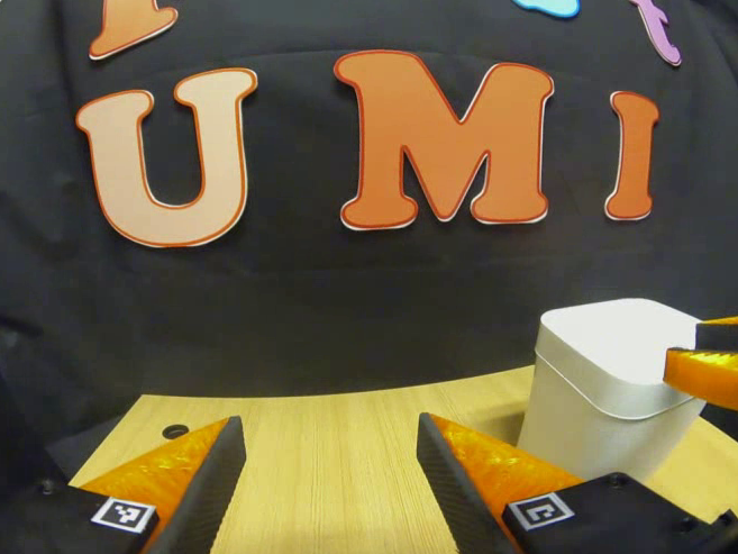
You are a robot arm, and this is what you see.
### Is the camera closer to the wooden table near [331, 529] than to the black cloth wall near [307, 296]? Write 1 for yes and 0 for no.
1

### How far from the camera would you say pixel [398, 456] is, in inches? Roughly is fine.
16

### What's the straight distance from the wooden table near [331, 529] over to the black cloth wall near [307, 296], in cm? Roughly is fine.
33

